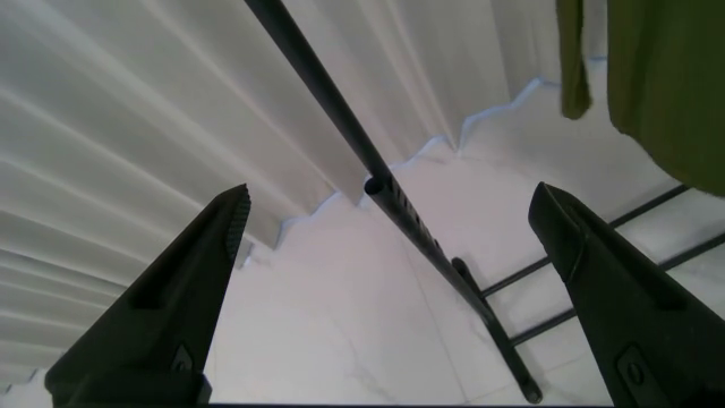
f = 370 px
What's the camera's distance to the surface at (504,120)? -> Around 49.4 inches
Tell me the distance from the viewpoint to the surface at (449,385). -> Around 37.7 inches
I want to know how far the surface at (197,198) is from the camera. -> Around 45.6 inches
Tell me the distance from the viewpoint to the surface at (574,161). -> Around 42.5 inches
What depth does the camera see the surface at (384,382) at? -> Around 40.8 inches
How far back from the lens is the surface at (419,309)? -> Around 42.8 inches
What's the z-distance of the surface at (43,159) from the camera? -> Around 36.3 inches
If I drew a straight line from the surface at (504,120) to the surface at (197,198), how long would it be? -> Around 41.3 inches
